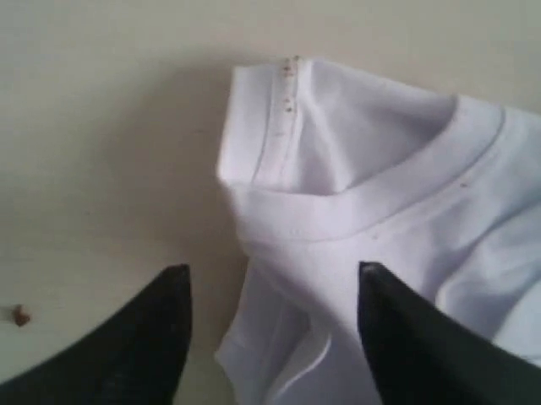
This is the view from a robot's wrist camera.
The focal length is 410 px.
[INFO] farther of the surface at <163, 381> and the ribbed round collar @ <398, 197>: The ribbed round collar @ <398, 197>
[INFO] closer: the surface at <53, 371> or the surface at <484, 309>: The surface at <53, 371>
[INFO] viewer distance to the surface at <281, 23>: 7.1 inches
[INFO] range to the surface at <516, 97>: 7.7 inches
[INFO] the ribbed round collar @ <398, 197> to the surface at <487, 119> straight line: 2.2 inches
[INFO] lens-to-surface at <522, 326> distance: 7.9 inches
[INFO] the surface at <487, 119> camera depth: 7.6 inches
